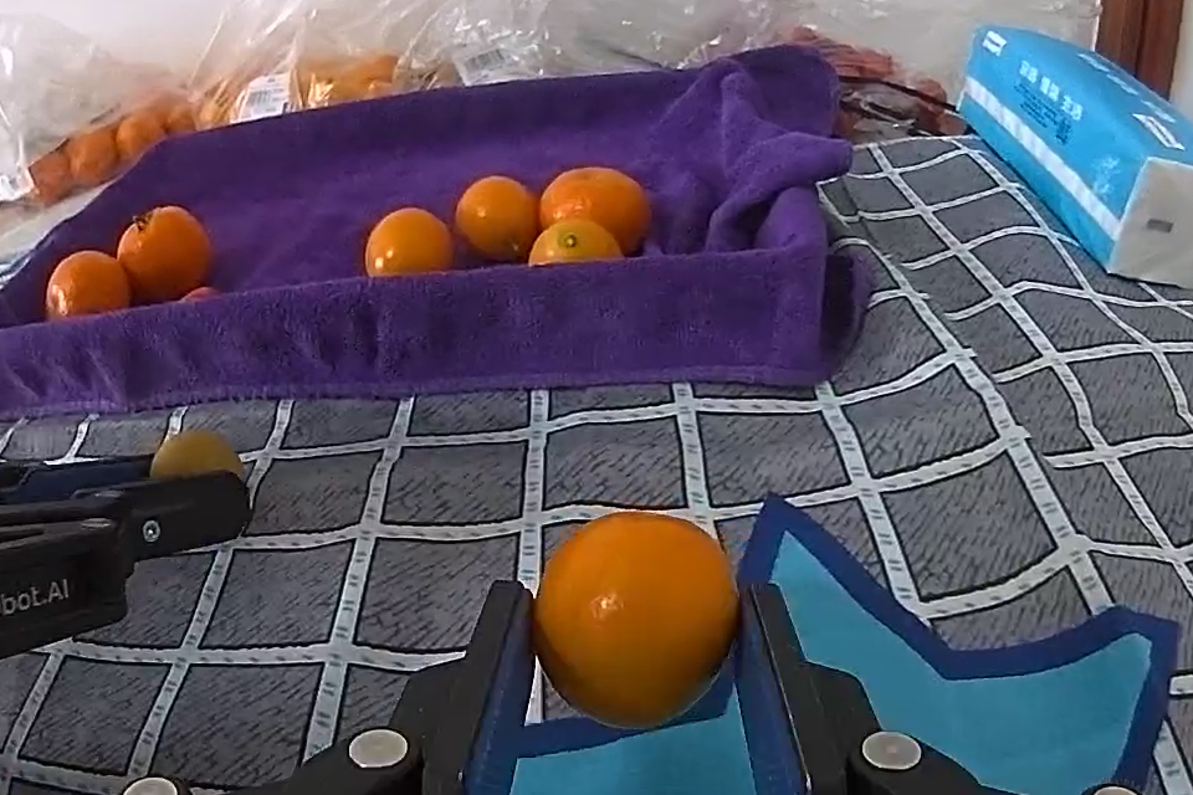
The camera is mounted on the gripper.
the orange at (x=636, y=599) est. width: 2.9 cm
